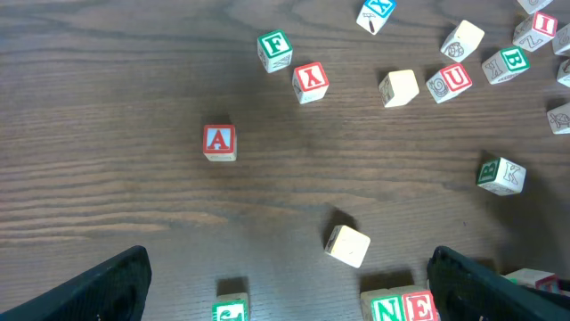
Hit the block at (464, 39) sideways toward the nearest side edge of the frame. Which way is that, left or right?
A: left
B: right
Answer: B: right
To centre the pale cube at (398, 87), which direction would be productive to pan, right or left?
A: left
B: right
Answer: B: right
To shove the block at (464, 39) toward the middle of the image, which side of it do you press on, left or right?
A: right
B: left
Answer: A: right
